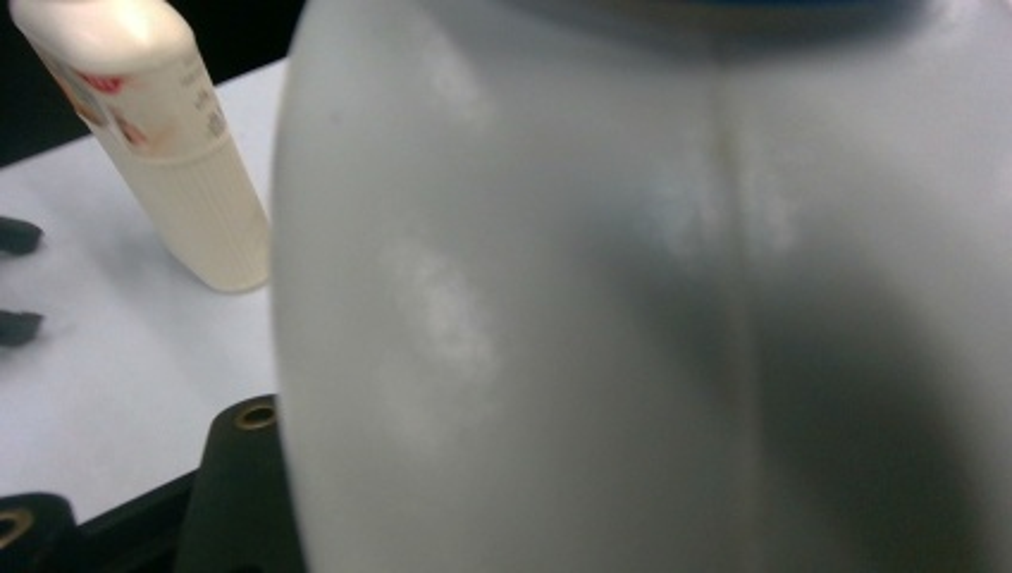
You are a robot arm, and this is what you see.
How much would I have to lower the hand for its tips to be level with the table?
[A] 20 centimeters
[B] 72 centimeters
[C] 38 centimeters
A
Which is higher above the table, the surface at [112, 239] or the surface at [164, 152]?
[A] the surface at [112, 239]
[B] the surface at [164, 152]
B
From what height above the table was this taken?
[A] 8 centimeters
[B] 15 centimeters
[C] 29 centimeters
C
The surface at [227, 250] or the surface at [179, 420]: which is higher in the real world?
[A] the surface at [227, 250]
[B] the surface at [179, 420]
A
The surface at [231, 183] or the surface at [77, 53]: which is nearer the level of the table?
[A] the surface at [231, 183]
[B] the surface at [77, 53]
A
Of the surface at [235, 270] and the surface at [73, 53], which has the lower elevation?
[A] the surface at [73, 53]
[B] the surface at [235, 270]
B
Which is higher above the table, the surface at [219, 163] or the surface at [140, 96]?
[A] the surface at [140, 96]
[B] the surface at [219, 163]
A
